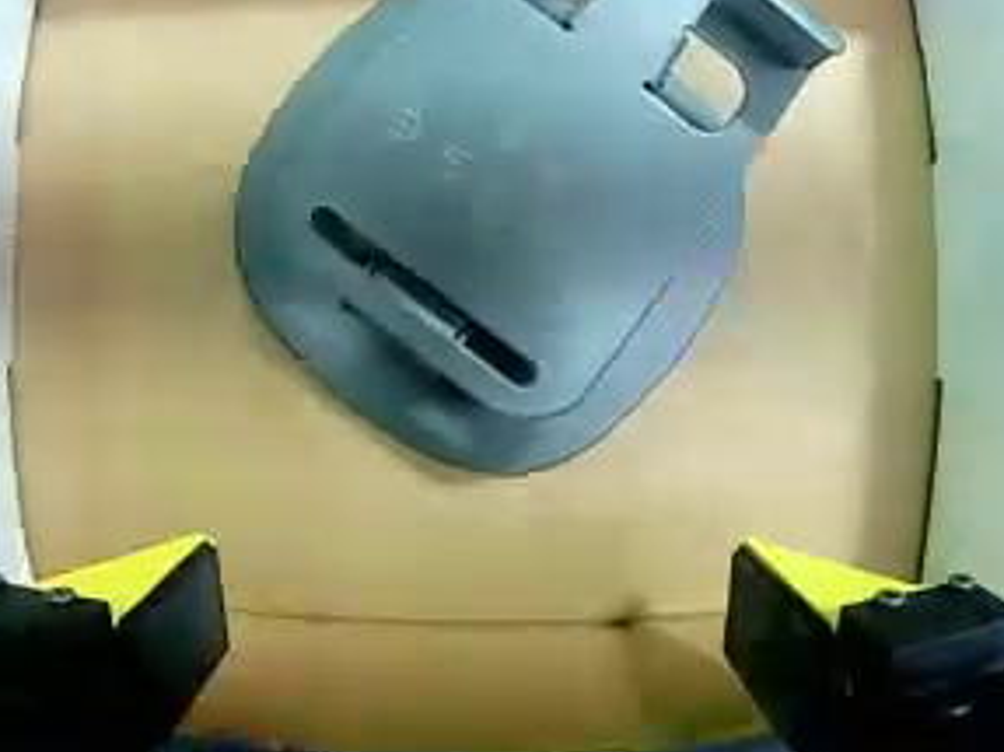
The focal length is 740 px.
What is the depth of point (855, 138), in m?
0.129
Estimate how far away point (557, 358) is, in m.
0.111
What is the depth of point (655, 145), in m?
0.111
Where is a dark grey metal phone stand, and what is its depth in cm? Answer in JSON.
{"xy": [491, 201], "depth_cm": 11.0}
